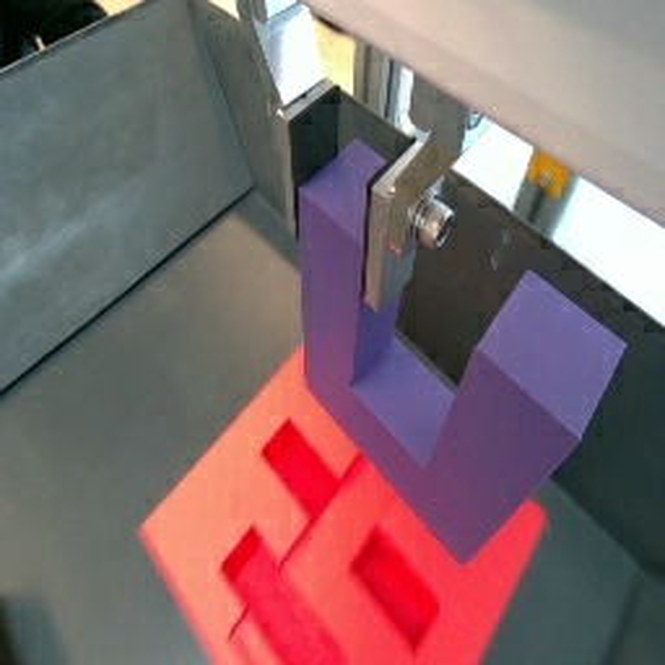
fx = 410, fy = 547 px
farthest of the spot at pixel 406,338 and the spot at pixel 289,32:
spot at pixel 406,338
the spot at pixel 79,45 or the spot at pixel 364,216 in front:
spot at pixel 364,216
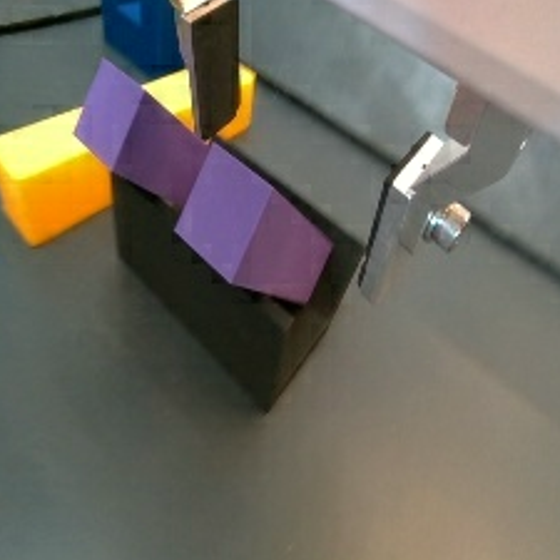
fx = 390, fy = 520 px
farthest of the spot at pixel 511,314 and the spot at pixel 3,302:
spot at pixel 511,314
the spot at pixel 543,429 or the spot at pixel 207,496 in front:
spot at pixel 207,496
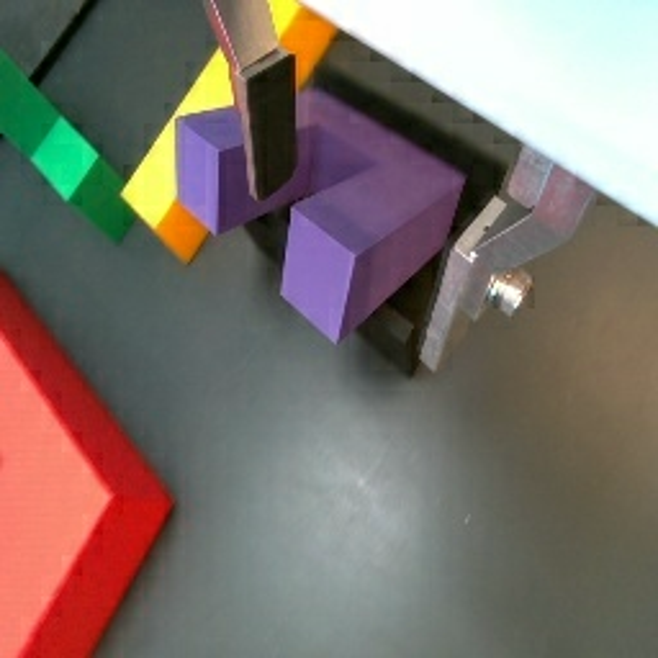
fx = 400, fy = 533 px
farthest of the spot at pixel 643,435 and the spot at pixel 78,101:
spot at pixel 78,101
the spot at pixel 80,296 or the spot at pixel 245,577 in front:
spot at pixel 245,577
